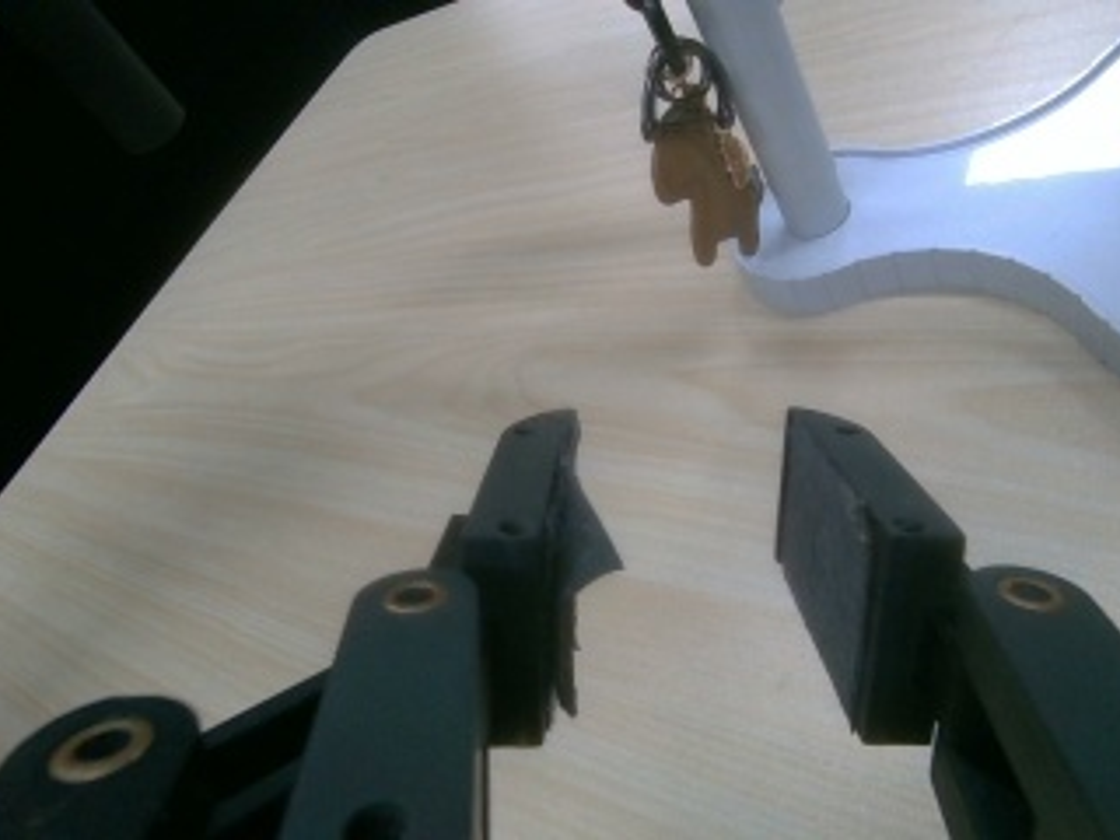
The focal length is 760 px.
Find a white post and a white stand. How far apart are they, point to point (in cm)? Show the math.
White post: at (778, 141), depth ≈ 20.9 cm
White stand: at (1051, 215), depth ≈ 19.1 cm
Difference across the image ≈ 7.0 cm
Depth difference = 20.9 − 19.1 = 1.8 cm
Straight-line distance = √(difference across the image² + depth difference²) = √(7.0² + 1.8²) = 7.2 cm
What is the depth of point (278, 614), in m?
0.275
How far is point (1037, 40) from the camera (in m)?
0.251
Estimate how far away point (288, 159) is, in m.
0.558
